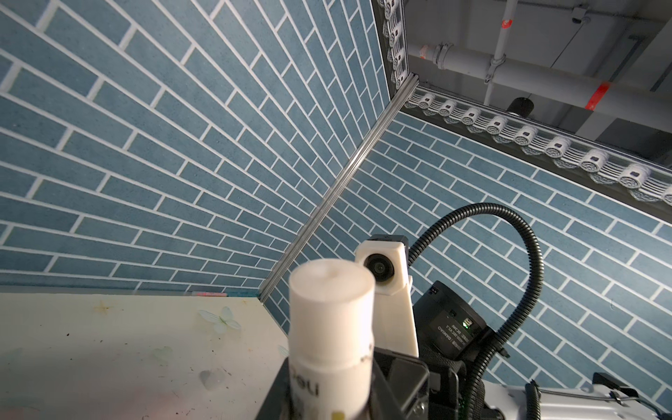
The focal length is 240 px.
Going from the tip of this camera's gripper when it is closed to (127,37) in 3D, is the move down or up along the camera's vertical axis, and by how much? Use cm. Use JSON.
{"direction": "up", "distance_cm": 30.4}

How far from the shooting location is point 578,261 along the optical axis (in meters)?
0.571

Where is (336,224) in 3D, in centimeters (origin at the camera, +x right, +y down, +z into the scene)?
(3.3, -1.7, 85.4)

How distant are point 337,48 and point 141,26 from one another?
400 mm

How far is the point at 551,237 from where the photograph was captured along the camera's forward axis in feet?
1.971

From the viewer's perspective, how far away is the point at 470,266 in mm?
656

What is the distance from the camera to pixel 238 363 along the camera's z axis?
0.546m

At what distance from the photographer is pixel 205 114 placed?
1.476 feet

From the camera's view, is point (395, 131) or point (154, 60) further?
point (395, 131)

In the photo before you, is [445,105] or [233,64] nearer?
[233,64]

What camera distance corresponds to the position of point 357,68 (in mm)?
653

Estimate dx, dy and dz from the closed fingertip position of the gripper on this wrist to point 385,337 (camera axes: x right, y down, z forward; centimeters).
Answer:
(4.3, 2.2, 7.6)

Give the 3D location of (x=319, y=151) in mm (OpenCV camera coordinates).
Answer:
(-25, -224, 723)

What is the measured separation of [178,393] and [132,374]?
0.257ft

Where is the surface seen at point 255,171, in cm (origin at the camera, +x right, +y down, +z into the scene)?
(-18.2, -13.8, 59.8)

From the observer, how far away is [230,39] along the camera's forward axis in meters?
0.414

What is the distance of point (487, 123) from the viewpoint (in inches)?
28.50

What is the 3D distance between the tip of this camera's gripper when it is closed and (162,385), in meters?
0.451

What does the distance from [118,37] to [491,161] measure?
859 mm

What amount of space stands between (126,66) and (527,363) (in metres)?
0.965

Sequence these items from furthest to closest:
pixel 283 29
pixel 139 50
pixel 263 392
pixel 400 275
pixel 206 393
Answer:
pixel 263 392 > pixel 283 29 > pixel 206 393 > pixel 139 50 > pixel 400 275

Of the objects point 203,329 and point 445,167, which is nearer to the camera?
point 203,329

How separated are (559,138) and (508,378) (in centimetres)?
60.6

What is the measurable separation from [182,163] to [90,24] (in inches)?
8.20

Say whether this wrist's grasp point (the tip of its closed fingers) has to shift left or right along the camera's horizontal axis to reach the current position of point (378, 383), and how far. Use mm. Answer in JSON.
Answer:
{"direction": "right", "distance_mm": 17}

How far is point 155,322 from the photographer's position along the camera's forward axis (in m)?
0.486

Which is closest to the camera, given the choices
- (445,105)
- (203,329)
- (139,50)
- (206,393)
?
(139,50)
